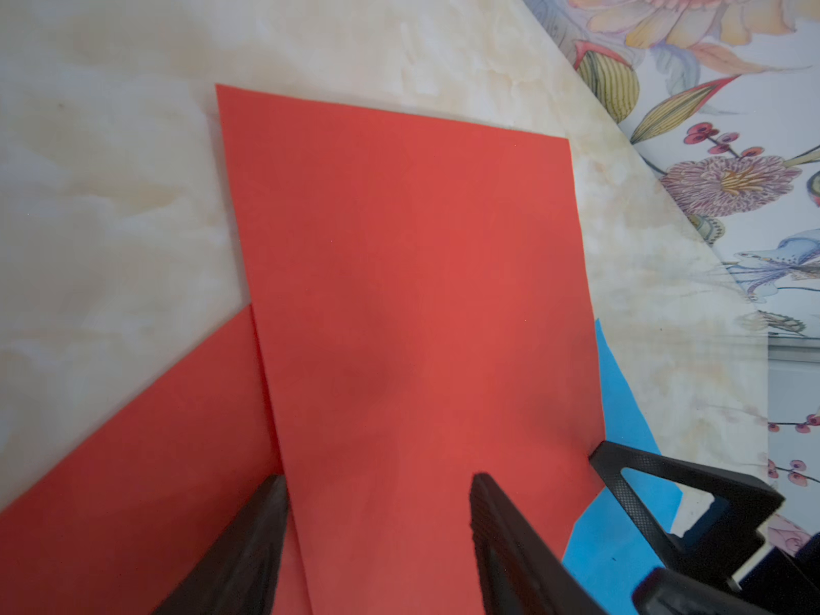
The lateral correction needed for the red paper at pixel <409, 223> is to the right.
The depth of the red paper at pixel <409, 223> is five inches.
